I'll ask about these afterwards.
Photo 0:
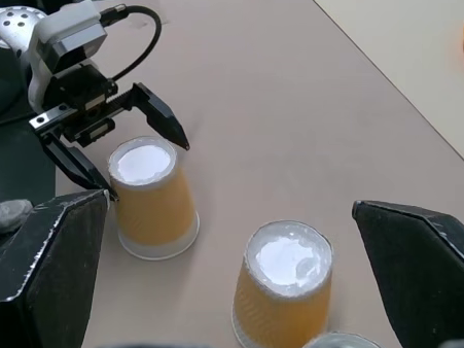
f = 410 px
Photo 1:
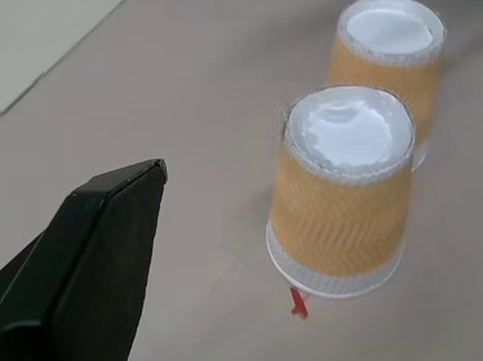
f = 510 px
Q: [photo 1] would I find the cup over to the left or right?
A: right
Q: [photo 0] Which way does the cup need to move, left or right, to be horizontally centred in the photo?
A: right
